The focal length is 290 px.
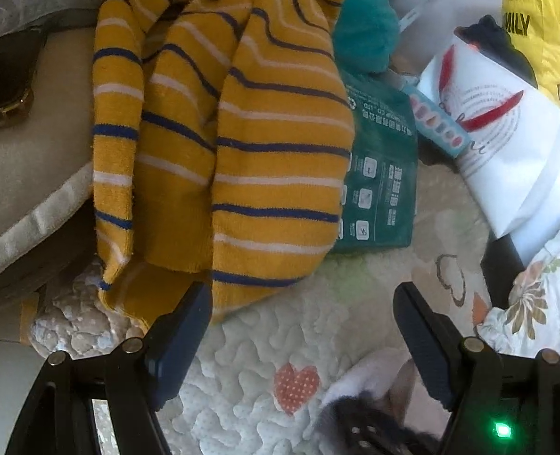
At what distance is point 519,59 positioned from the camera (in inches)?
12.99

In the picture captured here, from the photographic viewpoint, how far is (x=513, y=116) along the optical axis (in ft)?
1.22

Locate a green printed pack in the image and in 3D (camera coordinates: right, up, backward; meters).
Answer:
(377, 174), at (0.105, 0.057, -0.297)

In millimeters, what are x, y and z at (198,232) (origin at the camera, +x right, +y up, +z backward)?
(-46, -3, -158)

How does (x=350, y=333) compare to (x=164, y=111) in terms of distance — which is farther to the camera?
(x=350, y=333)

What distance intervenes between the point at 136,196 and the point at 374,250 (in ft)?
0.94

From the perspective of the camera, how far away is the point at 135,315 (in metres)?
0.14

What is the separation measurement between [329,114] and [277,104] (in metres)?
0.03

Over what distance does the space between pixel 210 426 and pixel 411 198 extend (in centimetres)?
33.3

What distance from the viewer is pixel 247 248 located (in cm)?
15.4

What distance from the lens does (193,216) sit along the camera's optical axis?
0.15 metres

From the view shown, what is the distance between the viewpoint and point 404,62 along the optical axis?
571mm

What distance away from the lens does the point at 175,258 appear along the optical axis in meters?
0.16

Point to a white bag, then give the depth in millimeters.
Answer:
(509, 136), 401 millimeters

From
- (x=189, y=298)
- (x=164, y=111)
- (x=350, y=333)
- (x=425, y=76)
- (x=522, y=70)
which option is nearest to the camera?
(x=189, y=298)

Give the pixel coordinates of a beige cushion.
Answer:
(0, 198)

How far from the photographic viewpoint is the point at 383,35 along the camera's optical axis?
0.29 m

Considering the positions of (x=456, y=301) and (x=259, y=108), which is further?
(x=456, y=301)

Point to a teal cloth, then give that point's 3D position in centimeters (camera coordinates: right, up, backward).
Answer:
(363, 14), at (9.3, 24.7, -26.0)

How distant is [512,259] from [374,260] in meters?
0.47

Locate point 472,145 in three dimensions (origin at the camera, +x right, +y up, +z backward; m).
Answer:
(0.372, 0.154, -0.456)
